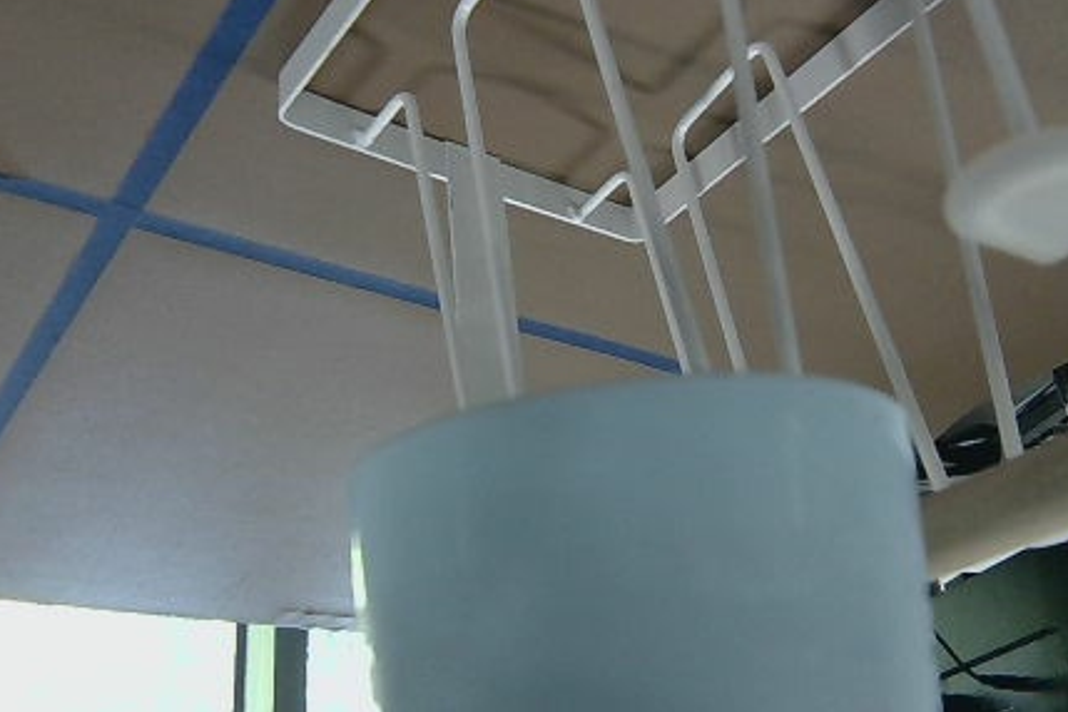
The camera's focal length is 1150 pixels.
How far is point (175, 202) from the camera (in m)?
0.366
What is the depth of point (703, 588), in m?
0.109
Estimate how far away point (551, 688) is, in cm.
10.9
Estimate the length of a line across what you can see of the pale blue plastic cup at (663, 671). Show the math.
True size ≈ 6.0 cm
Endpoints: (377, 700), (932, 645)
Size in pixels = √((932 - 377)² + (700 - 645)²) = 558 px
